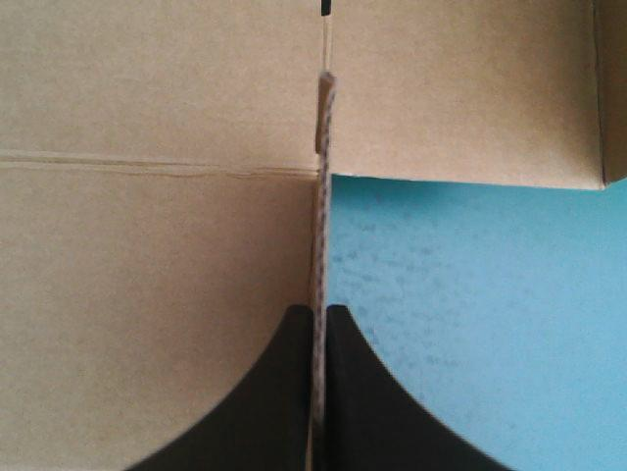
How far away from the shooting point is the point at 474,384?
0.757 feet

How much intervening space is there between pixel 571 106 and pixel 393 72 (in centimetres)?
8.4

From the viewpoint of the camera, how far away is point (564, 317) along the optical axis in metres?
0.242

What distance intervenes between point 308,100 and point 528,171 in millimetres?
101

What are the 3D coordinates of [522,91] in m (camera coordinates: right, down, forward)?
(0.095, -0.055, 0.221)

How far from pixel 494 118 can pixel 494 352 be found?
11.0cm

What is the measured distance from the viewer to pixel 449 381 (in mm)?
228

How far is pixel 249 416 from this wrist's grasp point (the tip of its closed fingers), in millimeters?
51

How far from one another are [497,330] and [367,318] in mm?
65

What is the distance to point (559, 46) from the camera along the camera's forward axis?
8.90 inches

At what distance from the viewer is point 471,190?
0.773 feet

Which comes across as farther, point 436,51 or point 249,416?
point 436,51

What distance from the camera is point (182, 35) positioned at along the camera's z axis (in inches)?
8.03

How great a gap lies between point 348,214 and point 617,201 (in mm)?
145

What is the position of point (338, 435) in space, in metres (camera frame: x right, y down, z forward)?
(0.004, 0.032, 0.070)

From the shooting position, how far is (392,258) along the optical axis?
225 millimetres

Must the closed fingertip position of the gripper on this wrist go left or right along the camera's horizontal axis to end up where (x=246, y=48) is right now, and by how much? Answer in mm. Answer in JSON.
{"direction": "left", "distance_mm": 30}

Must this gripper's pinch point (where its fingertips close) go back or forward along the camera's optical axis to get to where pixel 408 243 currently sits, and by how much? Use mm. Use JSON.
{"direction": "forward", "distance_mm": 105}

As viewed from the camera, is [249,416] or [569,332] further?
[569,332]

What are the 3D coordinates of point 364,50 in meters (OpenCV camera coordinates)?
(0.023, -0.072, 0.215)

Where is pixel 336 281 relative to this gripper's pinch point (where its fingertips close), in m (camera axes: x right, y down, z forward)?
(0.010, -0.001, 0.096)

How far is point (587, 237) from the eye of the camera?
0.248 m

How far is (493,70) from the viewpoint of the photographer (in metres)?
0.221

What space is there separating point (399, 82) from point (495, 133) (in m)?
0.048
